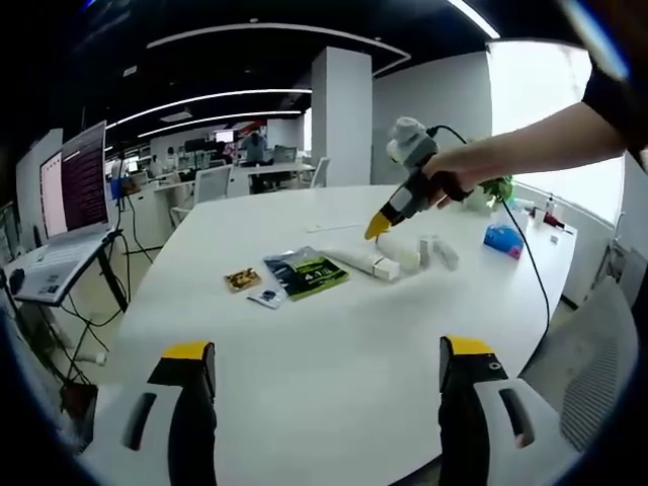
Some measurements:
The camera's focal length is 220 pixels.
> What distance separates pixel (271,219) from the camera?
The camera is 70.5 cm from pixel (271,219).
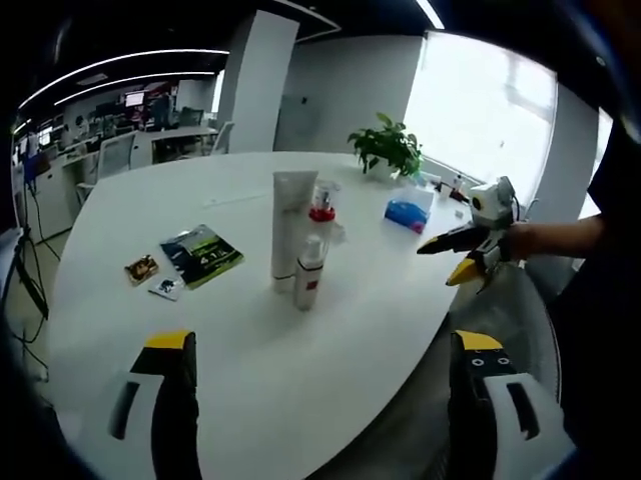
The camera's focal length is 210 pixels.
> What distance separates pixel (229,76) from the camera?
The camera is 210.3 cm from pixel (229,76).
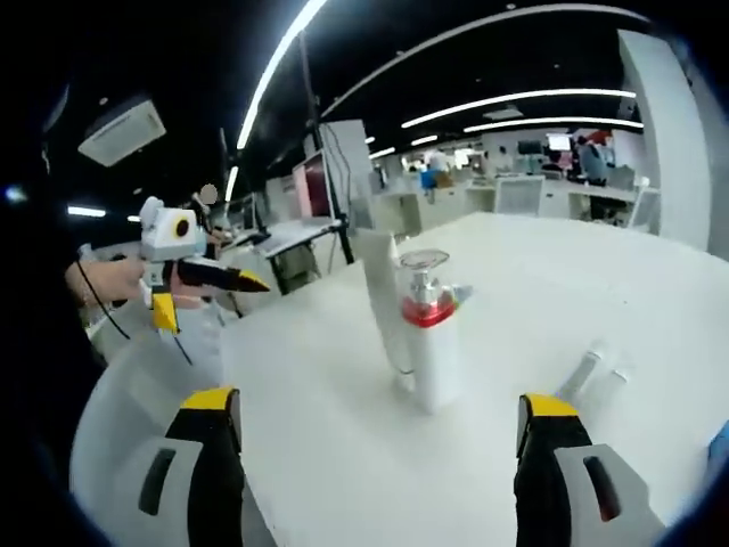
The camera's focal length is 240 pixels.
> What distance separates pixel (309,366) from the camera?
The camera is 34.4 cm from pixel (309,366).
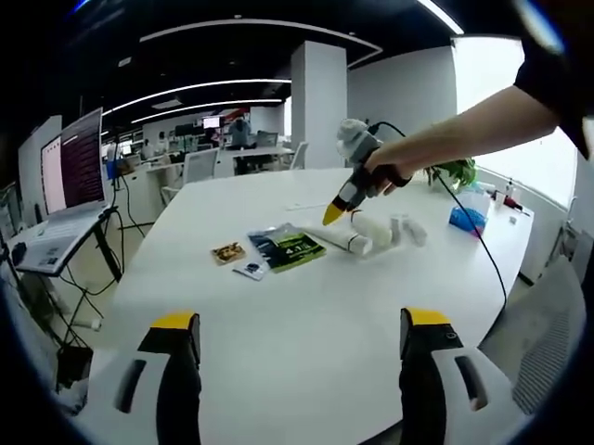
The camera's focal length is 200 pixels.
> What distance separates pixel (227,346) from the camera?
The camera is 20.1 cm from pixel (227,346).
